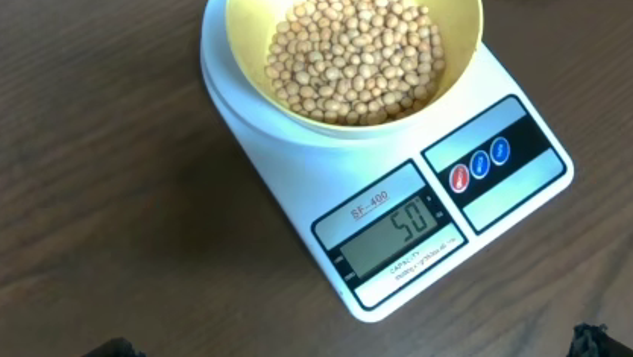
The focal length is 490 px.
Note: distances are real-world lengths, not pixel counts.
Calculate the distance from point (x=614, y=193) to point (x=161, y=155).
27.3 cm.
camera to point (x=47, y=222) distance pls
29.6 cm.
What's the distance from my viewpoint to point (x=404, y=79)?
25.5 cm.
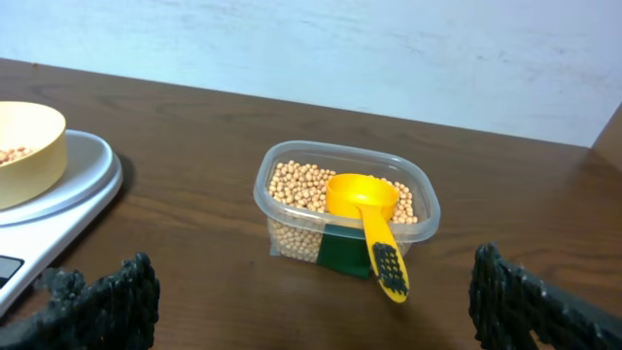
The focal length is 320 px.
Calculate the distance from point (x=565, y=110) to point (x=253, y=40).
58.8 cm.
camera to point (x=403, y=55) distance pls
54.5 cm.
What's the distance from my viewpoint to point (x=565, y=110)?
58.4 cm.
